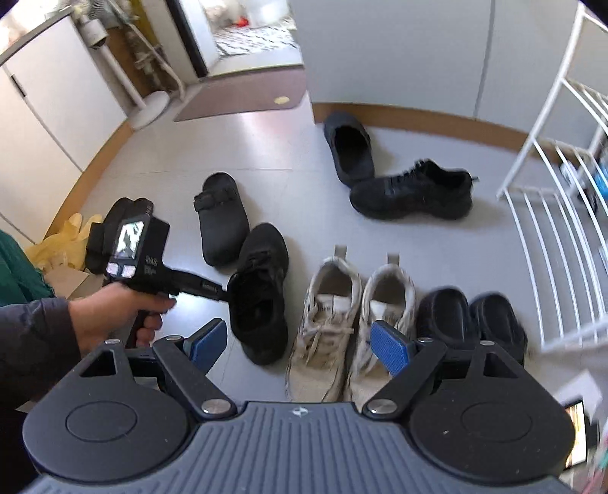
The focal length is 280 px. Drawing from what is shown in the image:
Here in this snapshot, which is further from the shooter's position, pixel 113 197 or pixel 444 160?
pixel 113 197

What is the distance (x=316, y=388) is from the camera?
1.379 feet

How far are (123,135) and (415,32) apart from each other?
4.143 ft

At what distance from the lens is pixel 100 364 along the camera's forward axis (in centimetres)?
6.9

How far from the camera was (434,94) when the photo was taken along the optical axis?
61.6 centimetres

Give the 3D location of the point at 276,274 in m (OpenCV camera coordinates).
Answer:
(-0.048, 0.031, 0.512)

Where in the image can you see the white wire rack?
[562,228]

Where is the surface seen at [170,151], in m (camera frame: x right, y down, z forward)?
(-0.505, -0.404, 0.935)

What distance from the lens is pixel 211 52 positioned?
1.212 meters

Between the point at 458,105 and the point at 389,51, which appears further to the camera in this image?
the point at 458,105

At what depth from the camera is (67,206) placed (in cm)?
84.1

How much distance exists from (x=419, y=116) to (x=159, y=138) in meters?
1.011

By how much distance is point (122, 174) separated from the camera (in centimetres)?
94.8

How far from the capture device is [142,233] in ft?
0.898

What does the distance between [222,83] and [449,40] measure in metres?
1.075

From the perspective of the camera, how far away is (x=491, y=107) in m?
0.573

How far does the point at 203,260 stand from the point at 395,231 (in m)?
0.457

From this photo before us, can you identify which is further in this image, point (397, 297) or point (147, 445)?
point (397, 297)
